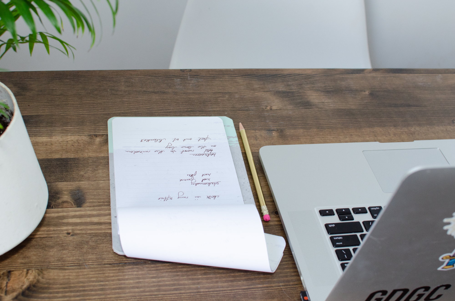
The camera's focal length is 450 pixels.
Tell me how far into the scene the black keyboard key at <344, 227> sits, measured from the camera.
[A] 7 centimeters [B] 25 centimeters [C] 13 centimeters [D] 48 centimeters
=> [D] 48 centimeters
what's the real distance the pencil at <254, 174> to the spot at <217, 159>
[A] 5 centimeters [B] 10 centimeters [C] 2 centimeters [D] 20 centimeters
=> [A] 5 centimeters
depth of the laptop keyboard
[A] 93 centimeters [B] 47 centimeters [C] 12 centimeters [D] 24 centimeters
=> [B] 47 centimeters
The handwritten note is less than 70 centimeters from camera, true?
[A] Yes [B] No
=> [A] Yes
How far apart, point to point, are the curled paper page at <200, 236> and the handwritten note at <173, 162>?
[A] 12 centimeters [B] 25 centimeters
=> [A] 12 centimeters
